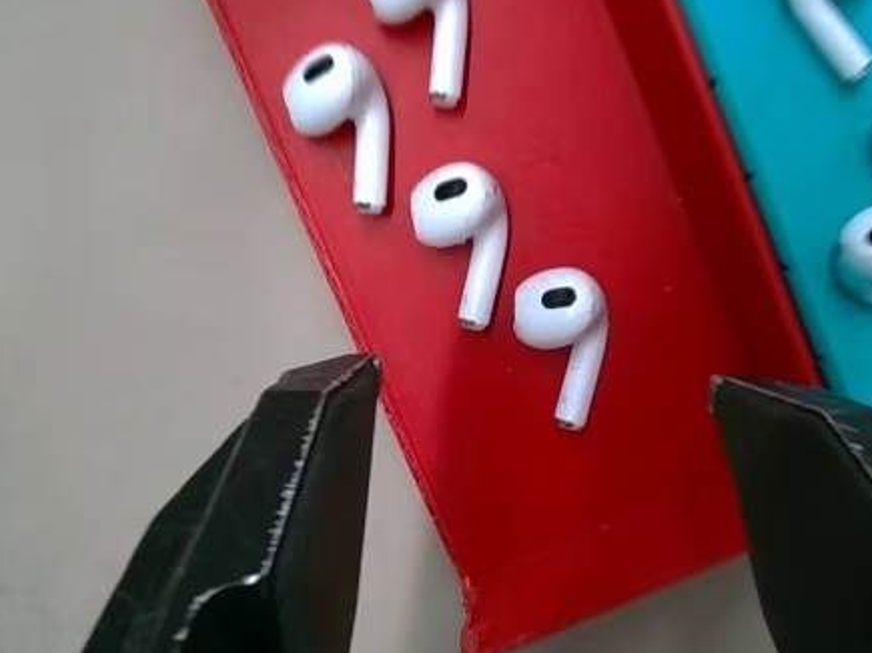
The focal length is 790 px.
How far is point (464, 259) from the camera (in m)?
0.15
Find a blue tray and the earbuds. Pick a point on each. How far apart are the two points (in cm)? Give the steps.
Blue tray: at (818, 133), depth ≈ 15.3 cm
Earbuds: at (464, 223), depth ≈ 14.3 cm
Gap in the image plane ≈ 7.2 cm
Depth gap = 15.3 − 14.3 = 1.0 cm
Total distance = √(gap in the image plane² + depth gap²) = √(7.2² + 1.0²) = 7.3 cm
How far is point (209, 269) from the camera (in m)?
0.15
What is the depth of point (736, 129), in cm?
15.3
